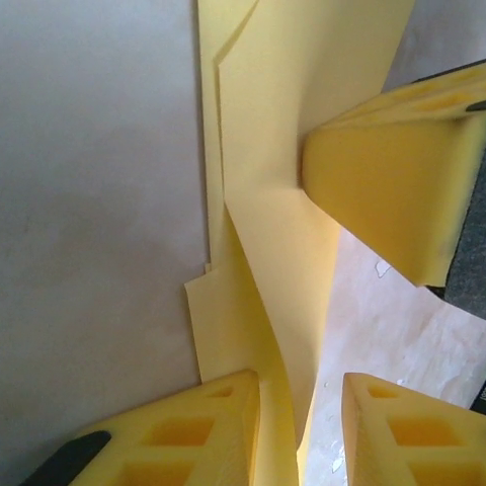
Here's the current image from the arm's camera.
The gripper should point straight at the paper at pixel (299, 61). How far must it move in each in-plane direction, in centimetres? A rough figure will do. 0 centimetres left / 7 centimetres up
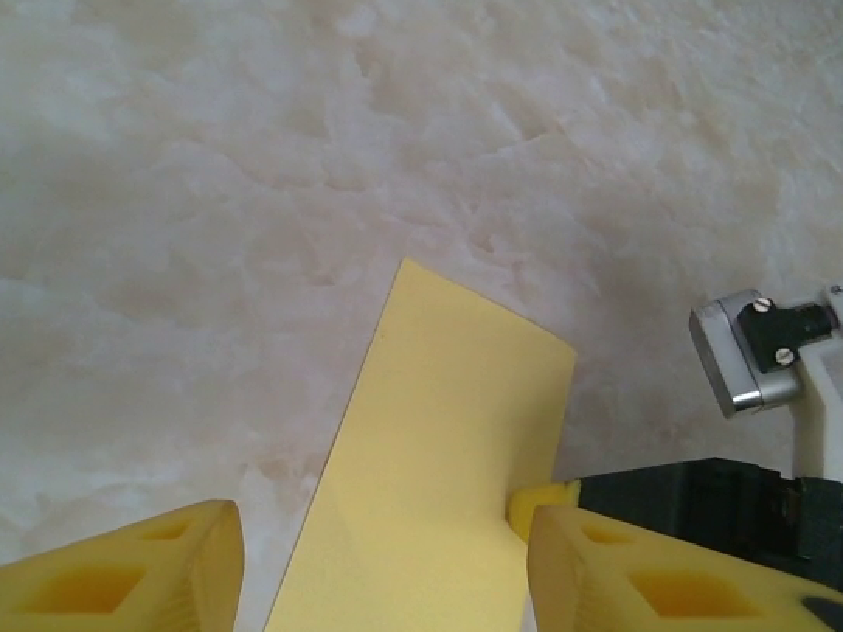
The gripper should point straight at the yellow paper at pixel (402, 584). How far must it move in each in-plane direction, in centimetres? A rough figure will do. 1 centimetre right / 12 centimetres down
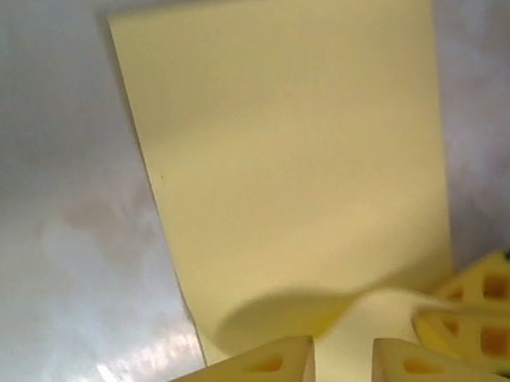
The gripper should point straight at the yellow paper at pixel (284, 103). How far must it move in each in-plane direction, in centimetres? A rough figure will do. 2 centimetres left / 2 centimetres up
